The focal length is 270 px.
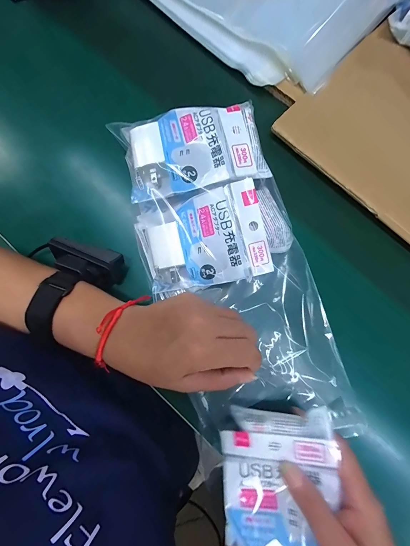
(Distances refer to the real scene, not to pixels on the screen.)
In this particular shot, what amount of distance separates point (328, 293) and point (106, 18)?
58.7 cm

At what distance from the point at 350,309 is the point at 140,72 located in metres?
0.638

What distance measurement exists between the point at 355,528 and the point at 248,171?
0.312 meters

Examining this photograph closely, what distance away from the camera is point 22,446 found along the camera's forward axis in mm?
183

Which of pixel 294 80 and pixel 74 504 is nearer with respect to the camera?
pixel 74 504

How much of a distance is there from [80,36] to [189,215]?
479 mm

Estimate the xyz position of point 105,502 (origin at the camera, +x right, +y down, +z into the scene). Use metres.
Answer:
(-0.073, 0.169, 0.196)

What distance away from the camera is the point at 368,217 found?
31.4 cm

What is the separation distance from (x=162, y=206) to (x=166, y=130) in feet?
0.255

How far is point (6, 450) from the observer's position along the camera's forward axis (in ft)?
0.569

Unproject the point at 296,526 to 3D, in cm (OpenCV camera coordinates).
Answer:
(7.5, 20.8, 21.7)

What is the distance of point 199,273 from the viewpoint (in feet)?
0.918

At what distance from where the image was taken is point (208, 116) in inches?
10.82

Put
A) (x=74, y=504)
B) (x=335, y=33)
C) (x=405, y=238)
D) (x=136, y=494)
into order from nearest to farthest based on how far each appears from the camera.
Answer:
(x=74, y=504)
(x=136, y=494)
(x=405, y=238)
(x=335, y=33)

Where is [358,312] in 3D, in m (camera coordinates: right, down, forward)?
(0.200, 0.051, 0.345)

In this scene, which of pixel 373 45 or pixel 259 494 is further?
pixel 373 45

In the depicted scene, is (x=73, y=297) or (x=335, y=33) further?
(x=335, y=33)

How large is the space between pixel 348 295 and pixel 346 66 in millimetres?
291

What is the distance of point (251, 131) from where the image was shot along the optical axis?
27.4 cm

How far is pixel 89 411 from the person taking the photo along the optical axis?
0.238 metres

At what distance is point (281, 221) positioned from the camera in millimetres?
288

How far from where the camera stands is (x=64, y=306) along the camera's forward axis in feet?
0.756

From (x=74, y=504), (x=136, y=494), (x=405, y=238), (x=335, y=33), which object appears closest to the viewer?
(x=74, y=504)
